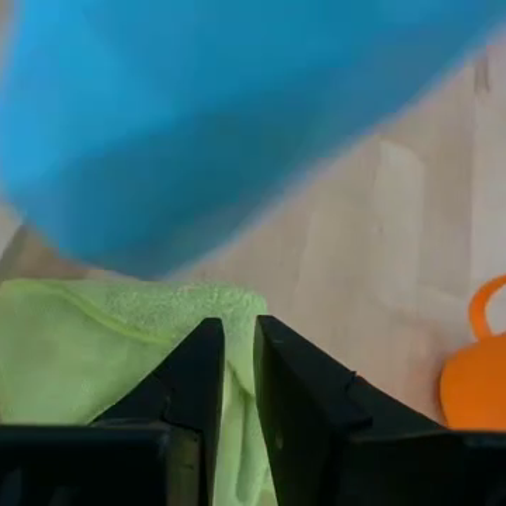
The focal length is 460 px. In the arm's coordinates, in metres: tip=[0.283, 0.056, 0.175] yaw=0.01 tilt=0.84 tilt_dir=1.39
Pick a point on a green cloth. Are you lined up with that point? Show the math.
Green cloth: at (108, 357)
Spot straight below the gripper: (151, 426)
Error right in the picture ≈ -0.029 m
Error up in the picture ≈ 0.037 m
Picture right, in the arm's axes = (cos(yaw), sin(yaw)) = (cos(0.01), sin(0.01)) = (1.000, 0.010)
Picture up, in the arm's axes = (-sin(yaw), cos(yaw)) = (-0.010, 1.000)
Move = error right * picture right + error up * picture up = -0.029 * (1.000, 0.010) + 0.037 * (-0.010, 1.000) = (-0.029, 0.037) m
Target = tip + move = (0.283, 0.056) + (-0.029, 0.037) = (0.254, 0.093) m
Distance to move = sqrt((-0.029)^2 + 0.037^2) = 0.047 m
Lined up (within 0.02 m)? 0.047 >= 0.02, so no
